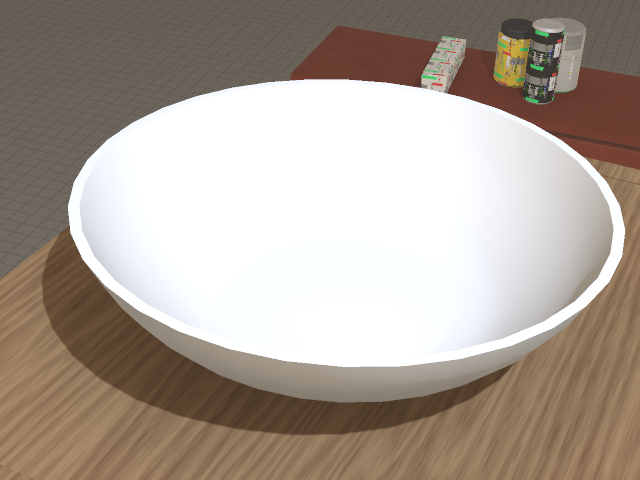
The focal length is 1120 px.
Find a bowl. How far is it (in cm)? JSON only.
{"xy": [345, 235], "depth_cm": 35.8}
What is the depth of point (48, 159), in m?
2.800
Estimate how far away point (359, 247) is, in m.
0.353
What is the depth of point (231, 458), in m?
0.278
